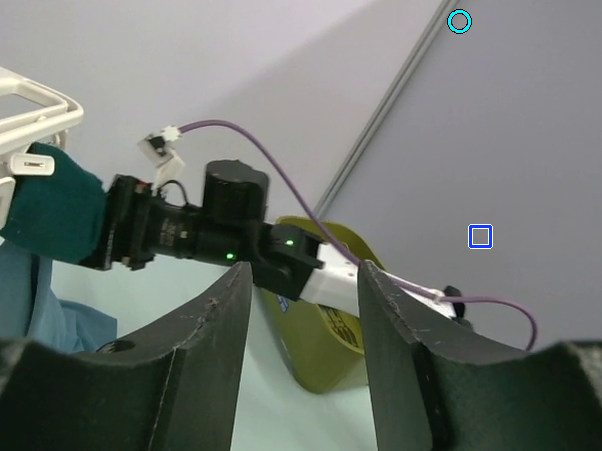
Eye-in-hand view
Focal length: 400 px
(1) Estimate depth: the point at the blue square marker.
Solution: Maybe 943 mm.
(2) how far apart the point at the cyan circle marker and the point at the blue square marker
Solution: The distance is about 541 mm.
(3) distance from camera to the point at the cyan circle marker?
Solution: The point at the cyan circle marker sits about 1000 mm away.
